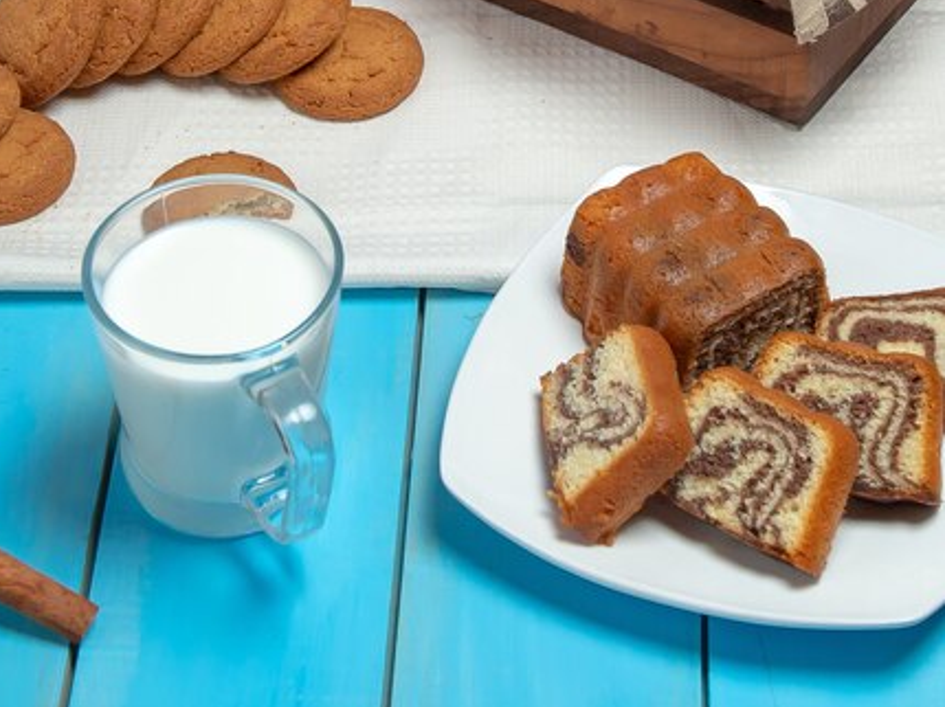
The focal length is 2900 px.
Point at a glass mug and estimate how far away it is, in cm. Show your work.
Pixel: (218, 352)
Endpoints: (201, 176), (240, 532)
Size in the image = sqrt((240 - 201)**2 + (532 - 176)**2) = 358 px
True size ~ 11.3 cm
Distance = focal length * true size / size in the image = 2900 * 11.3 / 358 = 91.5 cm
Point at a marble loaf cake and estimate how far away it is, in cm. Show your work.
Pixel: (688, 264)
Endpoints: (568, 233), (825, 301)
Size in the image = sqrt((825 - 568)**2 + (301 - 233)**2) = 266 px
True size ~ 8.9 cm
Distance = focal length * true size / size in the image = 2900 * 8.9 / 266 = 97.0 cm
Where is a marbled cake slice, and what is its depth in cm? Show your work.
Pixel: (765, 468)
Endpoints: (693, 387), (831, 543)
Size in the image = sqrt((831 - 693)**2 + (543 - 387)**2) = 208 px
True size ~ 6.6 cm
Distance = focal length * true size / size in the image = 2900 * 6.6 / 208 = 92.0 cm
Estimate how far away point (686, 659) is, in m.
0.927
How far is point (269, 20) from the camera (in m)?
1.101
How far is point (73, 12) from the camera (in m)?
1.086
